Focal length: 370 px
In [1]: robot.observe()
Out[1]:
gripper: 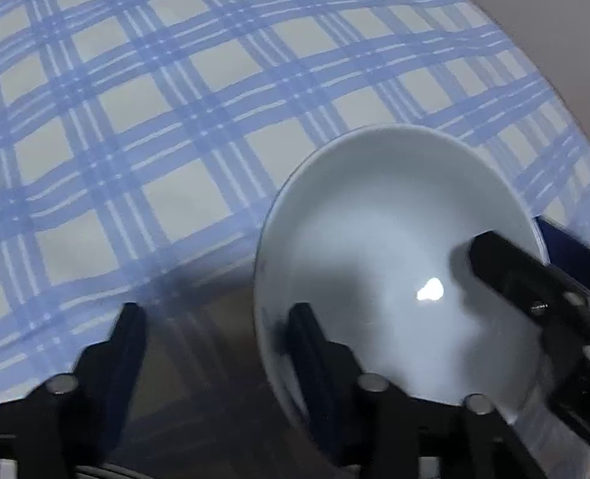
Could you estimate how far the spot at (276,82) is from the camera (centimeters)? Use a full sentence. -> The distance between the camera and the spot at (276,82) comes out to 17.3 centimeters.
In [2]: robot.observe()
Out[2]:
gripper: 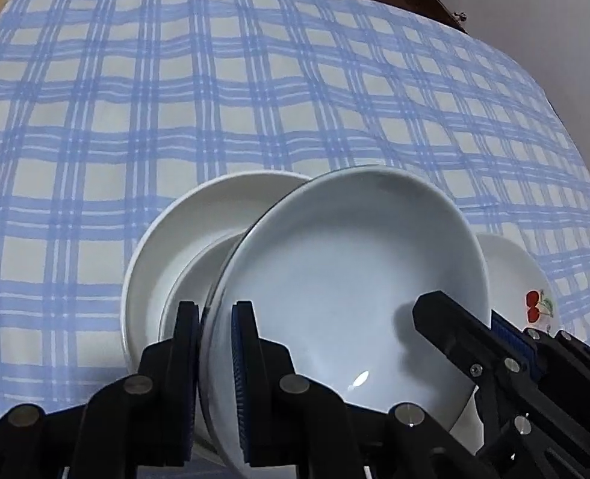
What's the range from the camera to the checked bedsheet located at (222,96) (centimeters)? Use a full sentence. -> Measured from the camera, the checked bedsheet located at (222,96) is 28.0 centimeters away.
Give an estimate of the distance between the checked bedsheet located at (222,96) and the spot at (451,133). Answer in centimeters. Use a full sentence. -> Measured point to point, the checked bedsheet located at (222,96) and the spot at (451,133) are 23.8 centimeters apart.
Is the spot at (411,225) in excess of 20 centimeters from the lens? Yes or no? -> no
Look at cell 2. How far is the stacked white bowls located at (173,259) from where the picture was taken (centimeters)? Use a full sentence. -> The stacked white bowls located at (173,259) are at a depth of 17.3 centimeters.
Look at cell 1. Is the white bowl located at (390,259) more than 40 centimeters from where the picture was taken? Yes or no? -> no
